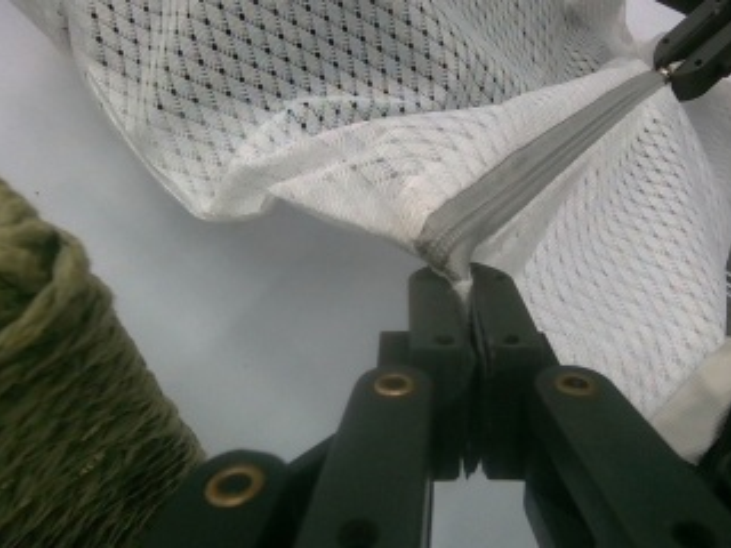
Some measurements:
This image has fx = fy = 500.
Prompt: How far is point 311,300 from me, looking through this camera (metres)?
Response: It's roughly 0.207 m from the lens.

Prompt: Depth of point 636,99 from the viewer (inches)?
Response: Close to 8.2 in.

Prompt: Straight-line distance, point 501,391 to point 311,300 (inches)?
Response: It comes to 5.4 in.

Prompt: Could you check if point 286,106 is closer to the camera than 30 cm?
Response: Yes.

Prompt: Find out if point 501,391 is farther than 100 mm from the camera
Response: No.

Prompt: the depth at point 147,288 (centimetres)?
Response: Maybe 20.0 cm.

